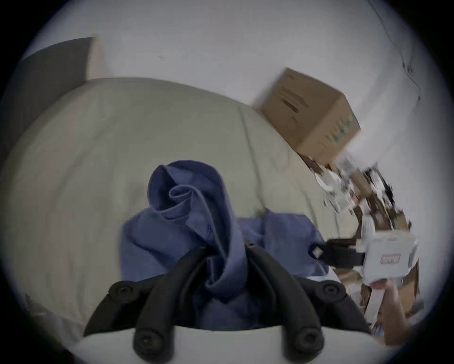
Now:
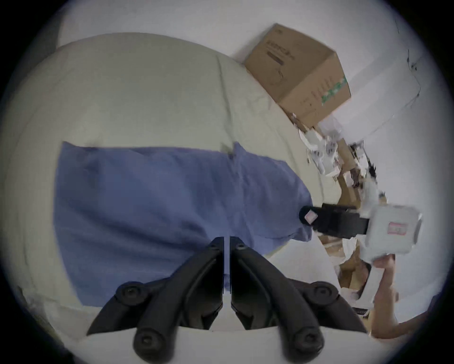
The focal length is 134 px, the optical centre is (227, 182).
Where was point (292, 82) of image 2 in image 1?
[307, 128]
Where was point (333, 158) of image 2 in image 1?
[348, 192]
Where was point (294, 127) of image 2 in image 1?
[311, 172]
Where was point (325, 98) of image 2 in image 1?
[337, 138]
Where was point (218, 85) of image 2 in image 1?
[246, 147]
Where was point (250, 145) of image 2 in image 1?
[276, 206]
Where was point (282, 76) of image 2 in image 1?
[297, 123]
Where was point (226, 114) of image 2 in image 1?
[256, 179]
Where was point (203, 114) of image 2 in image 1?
[240, 184]
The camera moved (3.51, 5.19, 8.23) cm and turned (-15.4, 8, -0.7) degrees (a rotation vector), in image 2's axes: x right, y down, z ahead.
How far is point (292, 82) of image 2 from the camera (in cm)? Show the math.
Match in image 1: (307, 128)
Lens distortion: too large to triangulate
Depth ≈ 55.6 cm
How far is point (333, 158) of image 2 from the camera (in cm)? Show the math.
Match in image 1: (348, 192)
Lens distortion: too large to triangulate
Depth ≈ 60.3 cm
